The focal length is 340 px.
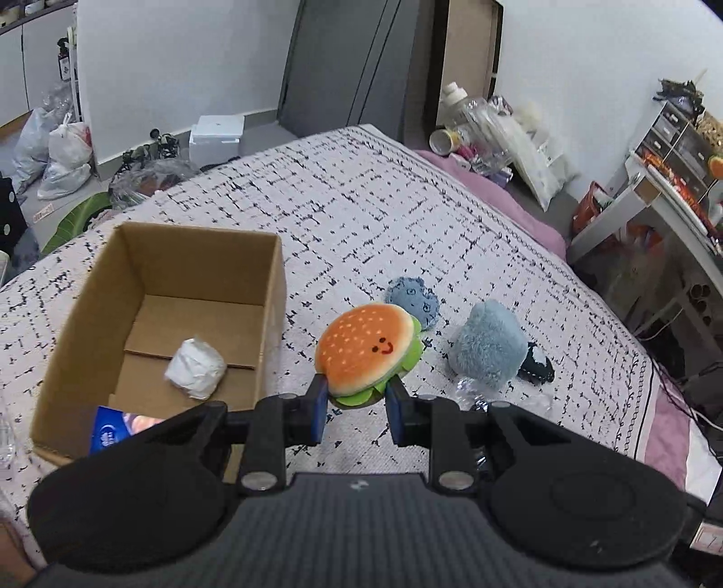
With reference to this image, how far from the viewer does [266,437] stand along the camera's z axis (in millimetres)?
76

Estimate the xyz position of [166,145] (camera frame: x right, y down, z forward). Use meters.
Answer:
(-0.711, -0.582, 1.002)

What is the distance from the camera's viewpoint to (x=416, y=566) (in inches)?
1.53

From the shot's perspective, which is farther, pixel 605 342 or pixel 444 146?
pixel 444 146

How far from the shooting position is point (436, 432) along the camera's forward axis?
0.081 metres

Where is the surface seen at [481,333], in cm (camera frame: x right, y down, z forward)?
(11.0, 2.8, 28.7)

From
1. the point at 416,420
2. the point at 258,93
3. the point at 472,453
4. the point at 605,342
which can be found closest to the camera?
the point at 472,453

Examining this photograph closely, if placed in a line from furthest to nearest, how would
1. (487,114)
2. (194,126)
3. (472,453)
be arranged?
(194,126) → (487,114) → (472,453)

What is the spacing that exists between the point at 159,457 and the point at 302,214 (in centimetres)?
39.2

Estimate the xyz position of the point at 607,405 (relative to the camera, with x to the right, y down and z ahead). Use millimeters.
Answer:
(338, 140, 348)

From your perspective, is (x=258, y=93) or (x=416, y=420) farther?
(x=258, y=93)

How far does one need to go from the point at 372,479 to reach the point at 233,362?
0.246 meters

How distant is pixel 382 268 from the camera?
39.9cm

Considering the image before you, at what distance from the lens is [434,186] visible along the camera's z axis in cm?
52.3

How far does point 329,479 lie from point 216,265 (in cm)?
25.3

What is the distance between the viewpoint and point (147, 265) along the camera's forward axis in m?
0.268

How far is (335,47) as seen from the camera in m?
1.077

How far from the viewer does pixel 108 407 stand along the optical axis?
205mm

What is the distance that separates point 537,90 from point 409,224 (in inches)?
29.12

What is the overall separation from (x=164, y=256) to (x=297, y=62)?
1.444 m

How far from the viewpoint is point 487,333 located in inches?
11.24

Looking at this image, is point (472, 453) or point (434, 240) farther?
point (434, 240)

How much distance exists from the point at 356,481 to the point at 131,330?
0.990ft
